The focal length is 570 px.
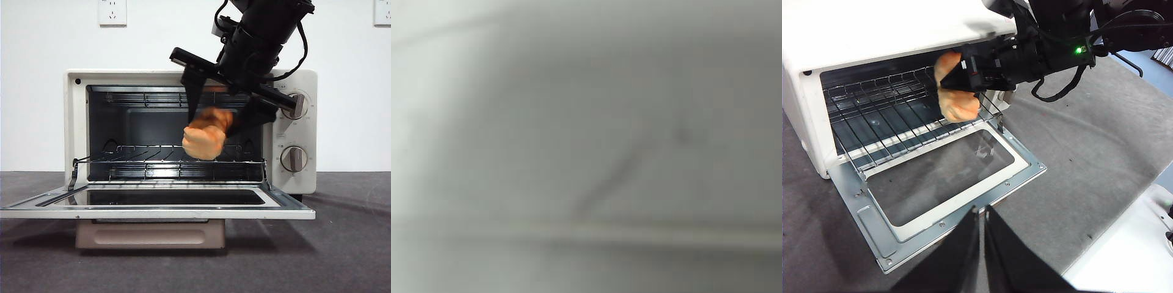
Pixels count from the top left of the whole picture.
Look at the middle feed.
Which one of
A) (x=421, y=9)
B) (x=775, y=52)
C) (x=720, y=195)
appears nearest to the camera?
(x=421, y=9)

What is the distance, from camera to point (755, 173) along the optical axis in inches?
4.14

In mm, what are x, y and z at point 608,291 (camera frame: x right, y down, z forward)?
(3, 21, 84)

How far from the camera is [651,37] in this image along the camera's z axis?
13.4cm

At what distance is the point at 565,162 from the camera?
126 millimetres

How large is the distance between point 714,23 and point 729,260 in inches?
2.35

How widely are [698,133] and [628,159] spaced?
1.5 centimetres

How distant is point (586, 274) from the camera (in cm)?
8.8

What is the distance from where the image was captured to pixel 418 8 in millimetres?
82

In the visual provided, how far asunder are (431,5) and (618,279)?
0.155ft

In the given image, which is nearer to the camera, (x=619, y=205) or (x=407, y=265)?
(x=407, y=265)

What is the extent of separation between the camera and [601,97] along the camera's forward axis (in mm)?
133

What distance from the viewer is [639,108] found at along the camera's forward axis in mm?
129

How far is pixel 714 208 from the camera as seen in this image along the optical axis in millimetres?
99

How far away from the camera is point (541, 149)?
5.05 inches

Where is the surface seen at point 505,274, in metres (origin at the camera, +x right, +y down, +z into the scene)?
(-0.014, 0.022, 0.095)

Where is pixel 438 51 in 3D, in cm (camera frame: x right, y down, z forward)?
(-2.0, -1.3, 8.2)

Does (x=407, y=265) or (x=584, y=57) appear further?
(x=584, y=57)

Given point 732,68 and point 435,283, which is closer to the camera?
point 435,283

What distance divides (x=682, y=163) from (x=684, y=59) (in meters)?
0.03

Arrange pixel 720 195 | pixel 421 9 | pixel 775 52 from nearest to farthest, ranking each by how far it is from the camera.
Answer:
pixel 421 9 < pixel 720 195 < pixel 775 52
